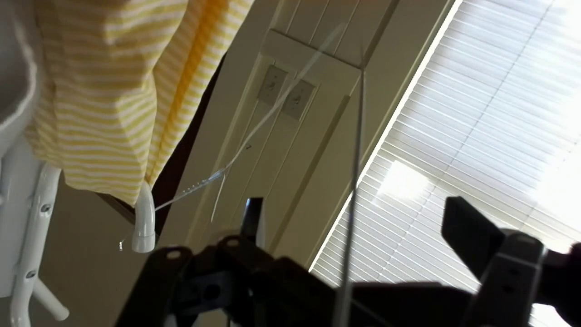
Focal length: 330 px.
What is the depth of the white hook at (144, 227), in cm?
29.6
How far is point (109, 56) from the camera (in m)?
0.202
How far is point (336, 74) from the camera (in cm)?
92.0
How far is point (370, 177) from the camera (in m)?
0.931
